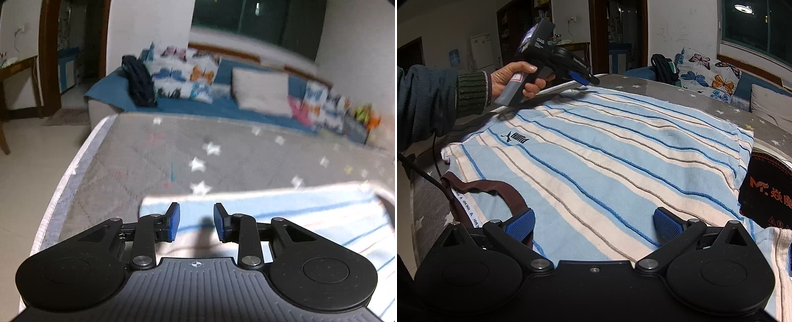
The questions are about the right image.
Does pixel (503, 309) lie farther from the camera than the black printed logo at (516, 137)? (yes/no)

No

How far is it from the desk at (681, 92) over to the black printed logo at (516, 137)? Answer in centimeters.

Around 45 cm

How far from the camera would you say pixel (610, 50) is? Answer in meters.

Around 2.69 m

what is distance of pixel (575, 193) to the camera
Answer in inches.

Around 7 in

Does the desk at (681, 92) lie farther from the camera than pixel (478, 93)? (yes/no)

Yes

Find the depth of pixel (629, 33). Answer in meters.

Around 3.22 m

